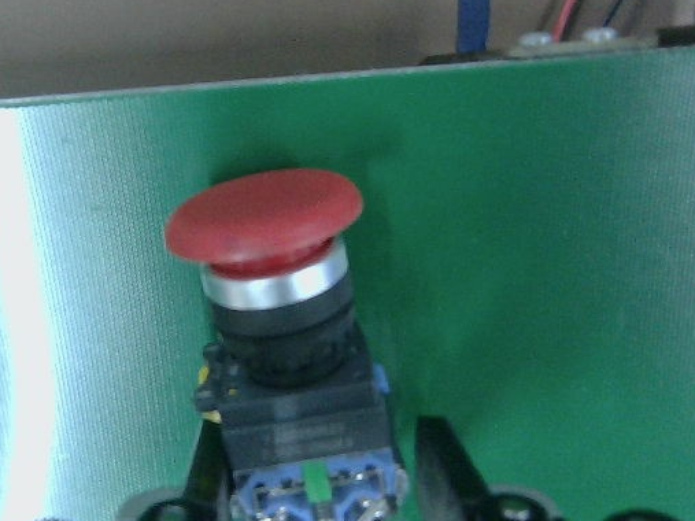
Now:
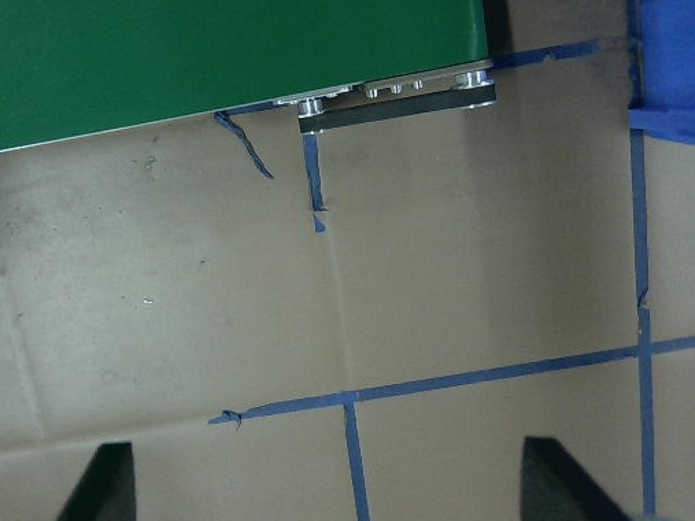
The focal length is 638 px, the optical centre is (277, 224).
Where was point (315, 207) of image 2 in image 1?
out of view
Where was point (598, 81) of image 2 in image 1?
out of view
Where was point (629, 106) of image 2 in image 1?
out of view
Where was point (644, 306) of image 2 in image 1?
out of view
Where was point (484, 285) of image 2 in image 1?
out of view
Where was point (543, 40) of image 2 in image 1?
out of view
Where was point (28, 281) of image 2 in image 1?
out of view
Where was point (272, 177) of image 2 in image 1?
out of view
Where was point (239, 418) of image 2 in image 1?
out of view
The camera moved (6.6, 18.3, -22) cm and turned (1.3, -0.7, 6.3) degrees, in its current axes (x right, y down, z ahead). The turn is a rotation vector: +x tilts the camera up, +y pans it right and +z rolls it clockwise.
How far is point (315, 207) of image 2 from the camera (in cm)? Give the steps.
Same point in image 1: out of view, so can't triangulate
Depth by eye ≈ 47.8 cm
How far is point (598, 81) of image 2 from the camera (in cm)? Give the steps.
Same point in image 1: out of view, so can't triangulate
Depth by eye ≈ 46.1 cm
